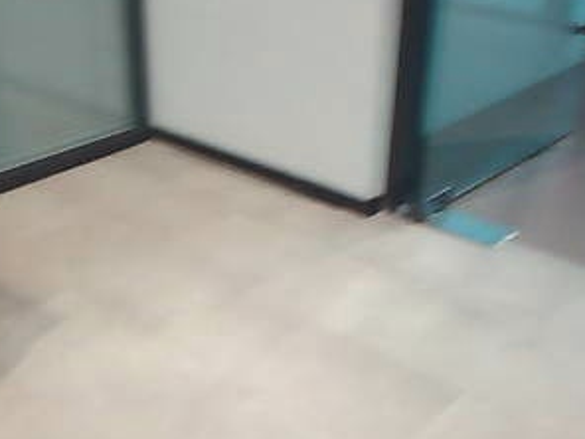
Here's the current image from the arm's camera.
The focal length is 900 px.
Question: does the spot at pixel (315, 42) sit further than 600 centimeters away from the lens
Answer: nope

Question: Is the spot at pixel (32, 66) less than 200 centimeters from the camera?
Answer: nope

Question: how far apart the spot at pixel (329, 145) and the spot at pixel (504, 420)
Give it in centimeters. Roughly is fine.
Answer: 112 centimeters

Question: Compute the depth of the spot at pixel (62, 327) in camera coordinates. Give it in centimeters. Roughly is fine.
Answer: 208 centimeters

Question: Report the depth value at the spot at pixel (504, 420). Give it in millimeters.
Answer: 1845 millimeters

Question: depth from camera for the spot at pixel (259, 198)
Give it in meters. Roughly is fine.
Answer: 2.78 meters

